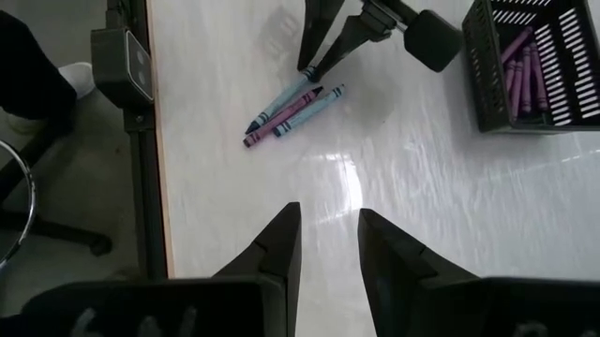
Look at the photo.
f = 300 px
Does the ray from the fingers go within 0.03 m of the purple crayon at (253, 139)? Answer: No
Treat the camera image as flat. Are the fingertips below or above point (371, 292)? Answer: Above
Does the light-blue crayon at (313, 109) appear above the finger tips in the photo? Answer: Yes
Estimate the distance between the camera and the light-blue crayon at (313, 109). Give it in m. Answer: 0.281
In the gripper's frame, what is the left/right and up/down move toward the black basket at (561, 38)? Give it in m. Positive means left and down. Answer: (-0.258, -0.074)
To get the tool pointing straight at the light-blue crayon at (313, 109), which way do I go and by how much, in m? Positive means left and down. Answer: (+0.000, -0.010)
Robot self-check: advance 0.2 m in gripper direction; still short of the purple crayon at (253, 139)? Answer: No
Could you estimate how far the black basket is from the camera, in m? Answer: 0.313
